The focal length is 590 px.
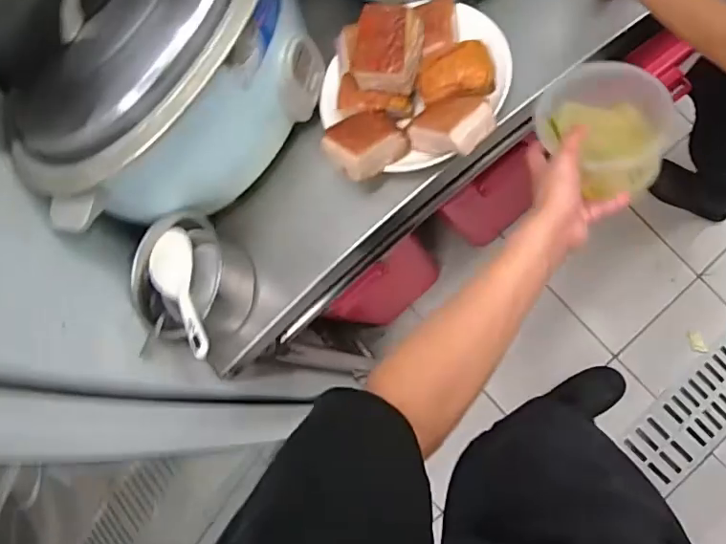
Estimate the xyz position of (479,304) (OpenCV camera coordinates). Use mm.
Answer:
(90, 25, 454)

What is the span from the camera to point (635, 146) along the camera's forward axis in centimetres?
56.5

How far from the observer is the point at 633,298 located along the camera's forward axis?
136.5 cm

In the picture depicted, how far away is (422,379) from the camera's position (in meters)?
0.43

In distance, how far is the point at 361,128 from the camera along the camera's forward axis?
2.374 feet

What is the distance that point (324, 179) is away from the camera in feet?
2.67

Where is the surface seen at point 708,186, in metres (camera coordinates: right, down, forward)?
(0.647, -0.163, 0.973)

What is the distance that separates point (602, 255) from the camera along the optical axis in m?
1.40

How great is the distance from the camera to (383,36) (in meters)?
0.68

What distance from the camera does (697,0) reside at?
50.9 centimetres

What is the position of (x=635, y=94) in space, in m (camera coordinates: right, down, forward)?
(0.284, -0.194, 0.565)

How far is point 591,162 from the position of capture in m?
0.59
